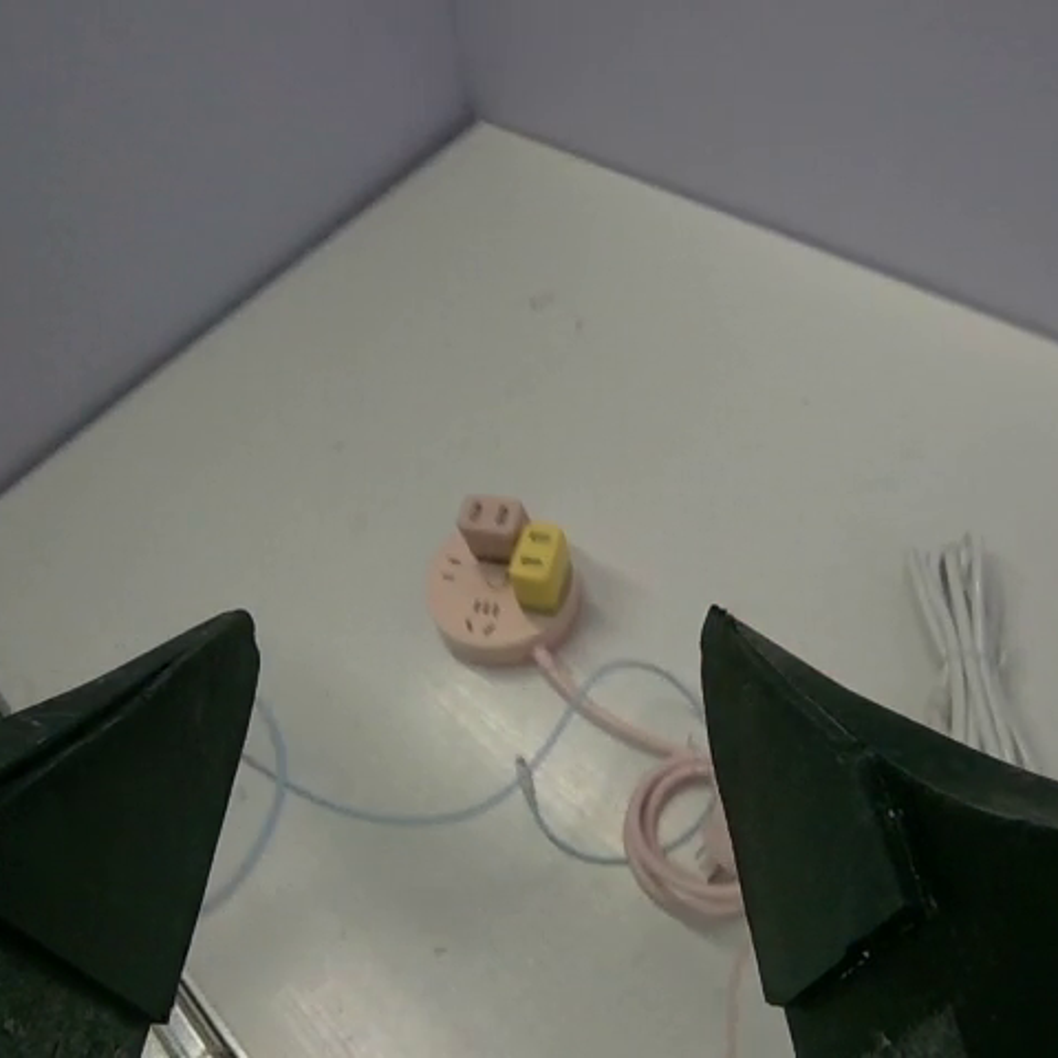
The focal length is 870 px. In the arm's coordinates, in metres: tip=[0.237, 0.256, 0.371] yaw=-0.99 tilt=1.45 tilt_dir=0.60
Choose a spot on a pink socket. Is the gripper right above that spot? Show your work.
Pink socket: at (483, 607)
Spot straight below the gripper: (649, 939)
Error right in the image ~ -0.088 m
Error up in the image ~ 0.195 m
Image right, in the arm's axes = (cos(yaw), sin(yaw)) = (cos(-0.99), sin(-0.99)) = (0.549, -0.836)
Image up, in the arm's axes = (-sin(yaw), cos(yaw)) = (0.836, 0.549)
Move = error right * image right + error up * image up = -0.088 * (0.549, -0.836) + 0.195 * (0.836, 0.549) = (0.115, 0.181) m
Target = tip + move = (0.237, 0.256) + (0.115, 0.181) = (0.352, 0.437) m
Length of the move = sqrt(0.115**2 + 0.181**2) = 0.214 m
Lined up (within 0.02 m)? 0.214 >= 0.02, so no
